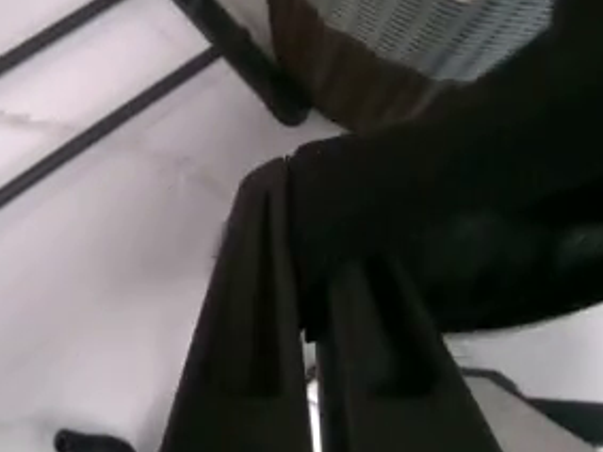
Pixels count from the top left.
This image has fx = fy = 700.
Of the surface at (x=459, y=11) and the surface at (x=167, y=314), nearest the camera position is the surface at (x=459, y=11).
The range from the camera to the surface at (x=84, y=152) is eighty-three centimetres.
The camera's distance to the surface at (x=205, y=214) comes out to eighty-three centimetres.
The camera is separated from the surface at (x=131, y=440) by seventy-three centimetres.
The surface at (x=50, y=203) appears at a camera distance of eighty centimetres.
Along the camera's viewing axis, the surface at (x=30, y=54) is eighty-four centimetres out.
